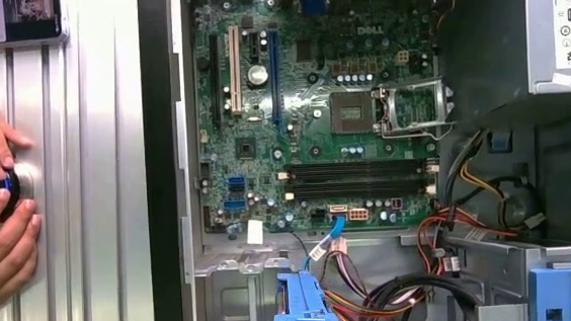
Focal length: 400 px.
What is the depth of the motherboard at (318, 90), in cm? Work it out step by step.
True size: about 22.8 cm
Edge pixels: (317, 0), (321, 228)
Apparent size = sqrt((321 - 317)^2 + (228 - 0)^2) = 228 px
Distance from the camera = focal length * true size / apparent size = 400 * 22.8 / 228 = 40.0 cm
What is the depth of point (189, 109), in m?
0.38
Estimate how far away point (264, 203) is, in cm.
41.0
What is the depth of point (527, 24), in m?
0.27
